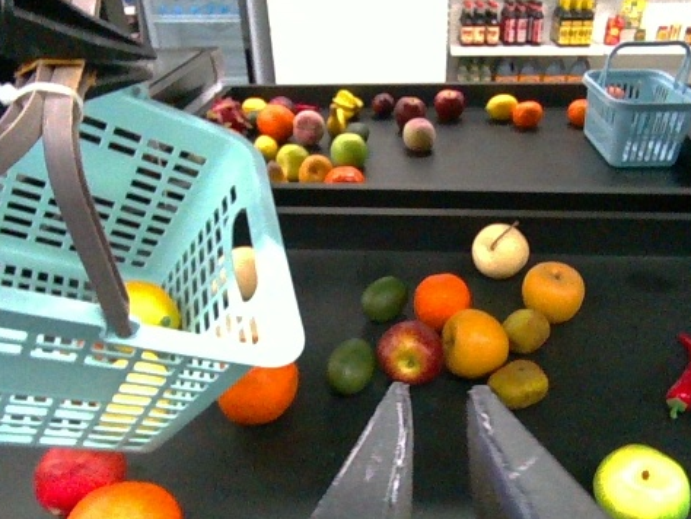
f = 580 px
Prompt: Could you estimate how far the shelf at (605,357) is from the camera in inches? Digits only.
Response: 28.5

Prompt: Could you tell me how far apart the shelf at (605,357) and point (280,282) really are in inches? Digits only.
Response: 19.4

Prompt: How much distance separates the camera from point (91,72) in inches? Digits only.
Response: 12.4

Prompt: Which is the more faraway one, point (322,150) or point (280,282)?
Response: point (322,150)

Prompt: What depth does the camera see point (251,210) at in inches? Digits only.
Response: 20.1

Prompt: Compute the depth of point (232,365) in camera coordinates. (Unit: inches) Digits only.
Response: 15.0

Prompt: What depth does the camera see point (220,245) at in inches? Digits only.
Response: 22.2

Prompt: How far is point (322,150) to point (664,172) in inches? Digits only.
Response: 32.1

